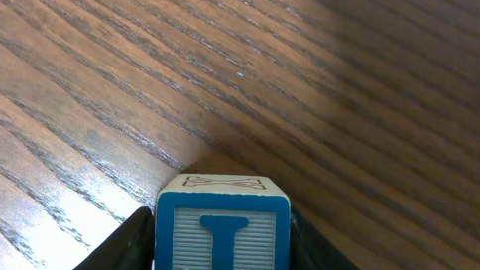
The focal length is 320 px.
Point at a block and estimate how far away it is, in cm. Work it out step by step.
Position in the image: (224, 214)
Endpoints: (156, 234), (289, 237)
Size in pixels = sqrt((289 - 156)^2 + (237 - 234)^2) = 133 px
Physical size: about 3.1 cm
Depth = focal length * physical size / size in pixels = 320 * 3.1 / 133 = 7.5 cm
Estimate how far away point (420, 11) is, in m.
0.10
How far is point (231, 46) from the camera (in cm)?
10.3
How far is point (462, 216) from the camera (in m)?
0.10
